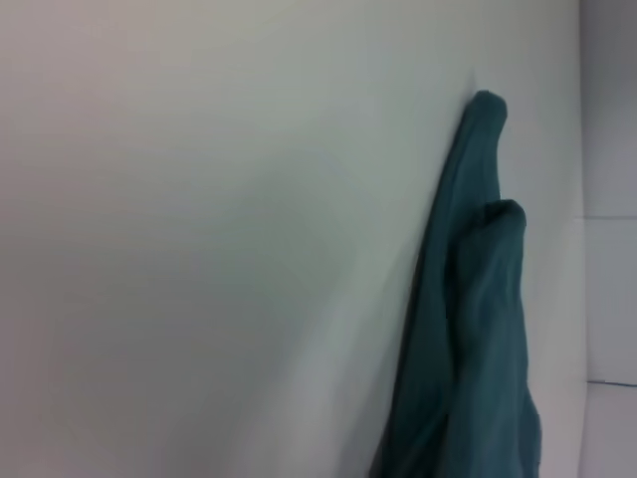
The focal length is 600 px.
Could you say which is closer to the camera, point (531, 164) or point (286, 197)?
point (286, 197)

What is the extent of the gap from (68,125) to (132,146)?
13mm

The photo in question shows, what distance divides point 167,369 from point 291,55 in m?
0.078

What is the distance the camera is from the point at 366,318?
0.188 m

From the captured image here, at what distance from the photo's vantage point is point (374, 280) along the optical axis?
194 mm

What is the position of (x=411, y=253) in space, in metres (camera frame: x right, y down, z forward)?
(0.037, 0.004, 0.226)

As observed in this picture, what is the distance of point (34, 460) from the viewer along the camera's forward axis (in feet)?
0.273

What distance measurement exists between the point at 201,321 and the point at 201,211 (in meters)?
0.021

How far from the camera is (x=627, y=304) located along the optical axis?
1.036 m

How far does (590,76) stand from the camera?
2.816 ft

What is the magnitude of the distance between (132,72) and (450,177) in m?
0.181

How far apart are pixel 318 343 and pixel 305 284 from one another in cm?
1.8

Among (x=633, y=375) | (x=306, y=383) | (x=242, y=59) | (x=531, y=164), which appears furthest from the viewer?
(x=633, y=375)

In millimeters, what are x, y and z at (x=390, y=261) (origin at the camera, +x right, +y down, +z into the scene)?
(27, 6, 206)

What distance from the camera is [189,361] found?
0.112 meters

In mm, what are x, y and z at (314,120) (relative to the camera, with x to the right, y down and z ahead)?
(1, -31, 154)

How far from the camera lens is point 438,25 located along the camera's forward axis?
0.250m

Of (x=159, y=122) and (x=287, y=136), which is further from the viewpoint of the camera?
(x=287, y=136)

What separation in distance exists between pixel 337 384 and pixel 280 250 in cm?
5.0

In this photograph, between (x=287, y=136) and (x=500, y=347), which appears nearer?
(x=287, y=136)

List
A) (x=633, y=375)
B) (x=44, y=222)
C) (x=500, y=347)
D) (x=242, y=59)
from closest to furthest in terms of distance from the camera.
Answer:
(x=44, y=222)
(x=242, y=59)
(x=500, y=347)
(x=633, y=375)

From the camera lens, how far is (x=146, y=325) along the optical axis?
10.2cm

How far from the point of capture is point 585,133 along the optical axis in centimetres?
90.4
